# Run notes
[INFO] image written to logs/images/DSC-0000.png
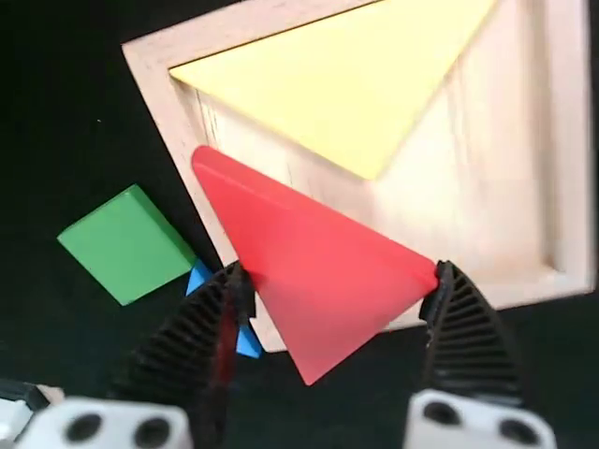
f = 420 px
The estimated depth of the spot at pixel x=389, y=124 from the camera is 13.4 cm.
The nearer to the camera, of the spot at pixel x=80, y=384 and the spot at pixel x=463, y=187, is the spot at pixel x=463, y=187.
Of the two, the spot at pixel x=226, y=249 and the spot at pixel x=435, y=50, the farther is the spot at pixel x=226, y=249.
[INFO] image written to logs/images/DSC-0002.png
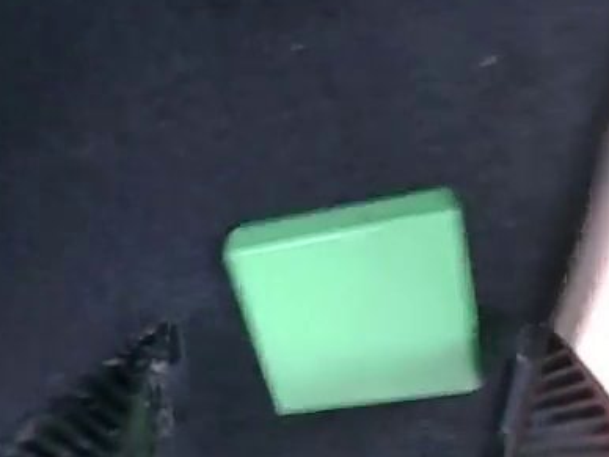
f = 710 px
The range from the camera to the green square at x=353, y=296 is 11.7 cm.
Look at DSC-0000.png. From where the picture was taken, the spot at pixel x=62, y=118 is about 13.9 cm away.
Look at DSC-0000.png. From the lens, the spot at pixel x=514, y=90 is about 13.1 cm away.
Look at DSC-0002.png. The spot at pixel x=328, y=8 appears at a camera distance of 10.4 cm.
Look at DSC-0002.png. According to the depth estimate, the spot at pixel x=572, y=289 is 12.6 cm from the camera.
